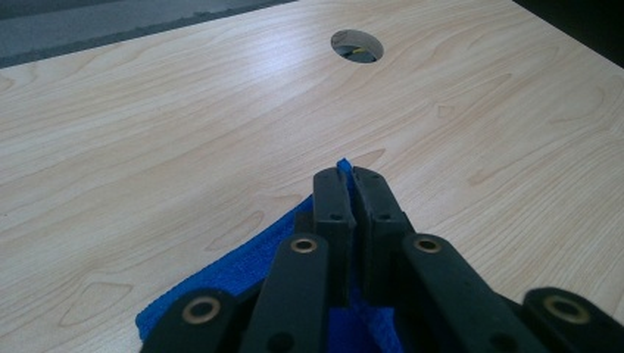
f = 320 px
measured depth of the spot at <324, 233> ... 81 millimetres
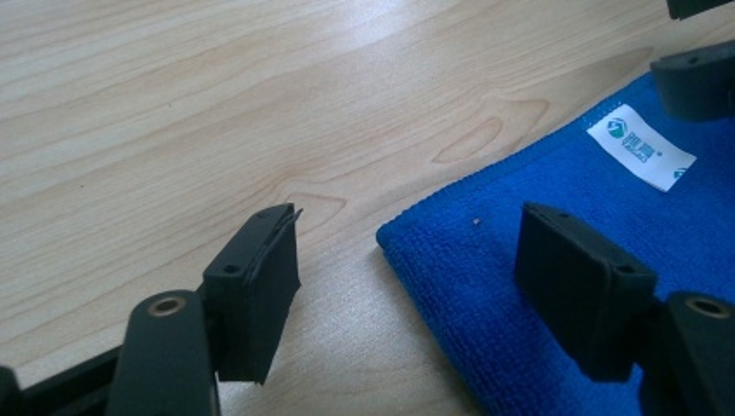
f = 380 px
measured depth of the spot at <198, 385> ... 47 millimetres
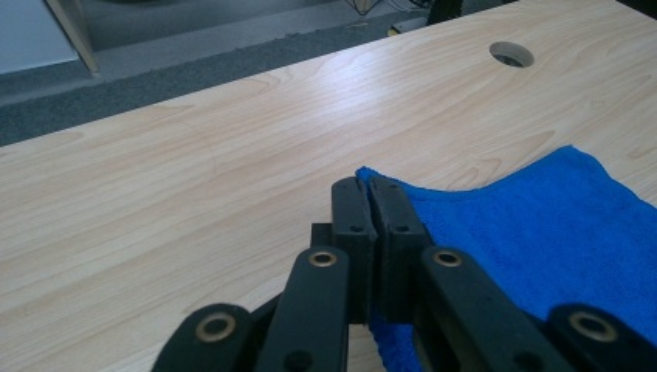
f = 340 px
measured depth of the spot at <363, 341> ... 187 millimetres
